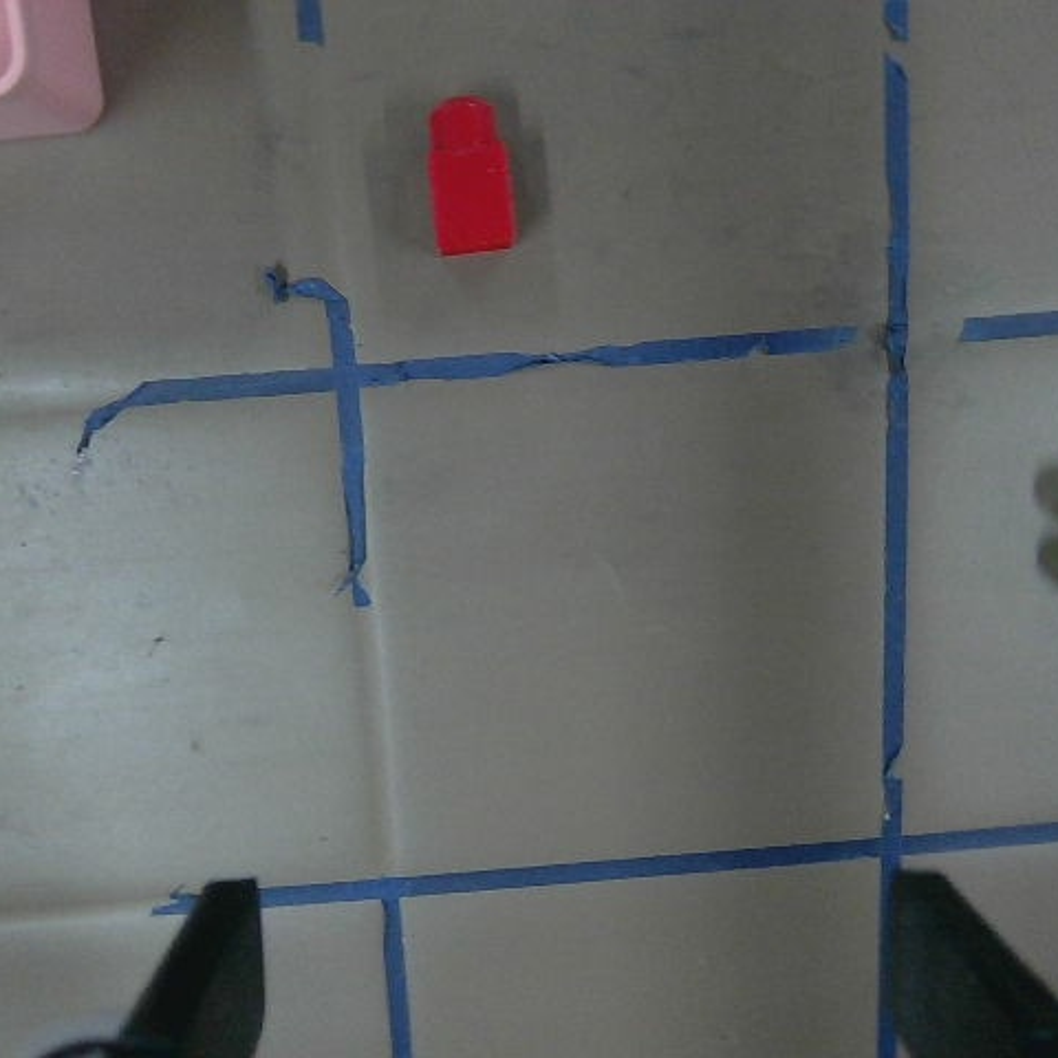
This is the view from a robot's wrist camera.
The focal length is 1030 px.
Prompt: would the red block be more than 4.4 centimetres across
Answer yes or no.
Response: No.

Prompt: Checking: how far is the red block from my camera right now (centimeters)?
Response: 39.6 centimetres.

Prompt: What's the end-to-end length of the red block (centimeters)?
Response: 6.1 centimetres.

